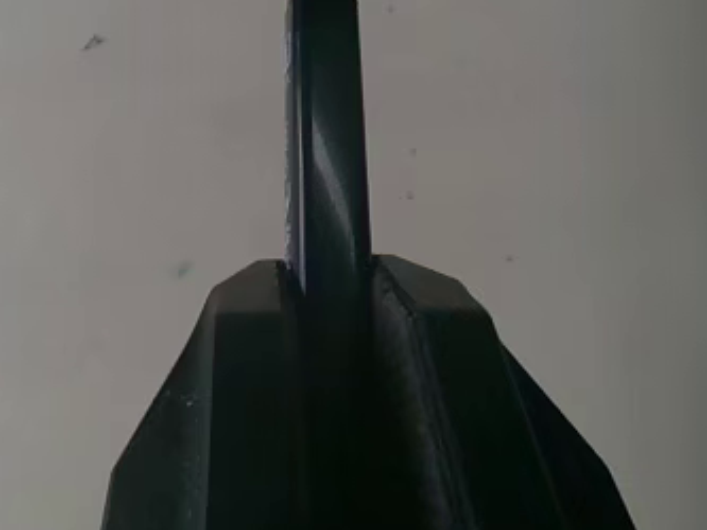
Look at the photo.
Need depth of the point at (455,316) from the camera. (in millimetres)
Approximately 77 millimetres.

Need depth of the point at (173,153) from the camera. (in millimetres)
Approximately 173 millimetres.

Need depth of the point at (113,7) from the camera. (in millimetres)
Approximately 197 millimetres.

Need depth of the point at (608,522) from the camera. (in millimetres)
Approximately 66 millimetres.

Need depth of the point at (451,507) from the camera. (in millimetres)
Approximately 63 millimetres.

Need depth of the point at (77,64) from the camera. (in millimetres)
Approximately 189 millimetres.

